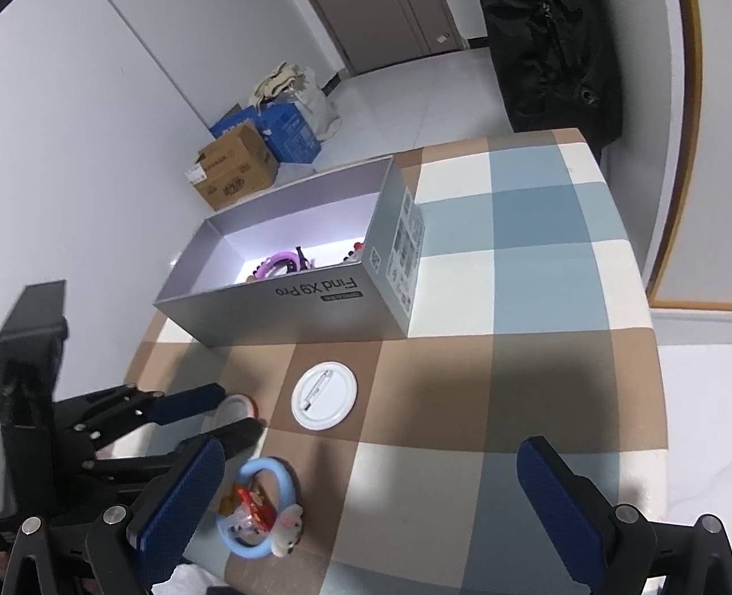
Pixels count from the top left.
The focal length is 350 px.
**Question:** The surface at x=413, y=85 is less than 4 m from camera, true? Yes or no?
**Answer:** yes

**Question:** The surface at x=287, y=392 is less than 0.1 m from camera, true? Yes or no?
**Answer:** no

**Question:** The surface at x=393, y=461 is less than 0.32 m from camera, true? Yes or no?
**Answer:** yes

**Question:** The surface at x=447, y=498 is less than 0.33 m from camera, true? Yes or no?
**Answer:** yes

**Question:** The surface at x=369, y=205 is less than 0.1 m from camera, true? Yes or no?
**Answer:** no

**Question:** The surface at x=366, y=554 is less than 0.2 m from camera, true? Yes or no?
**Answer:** yes

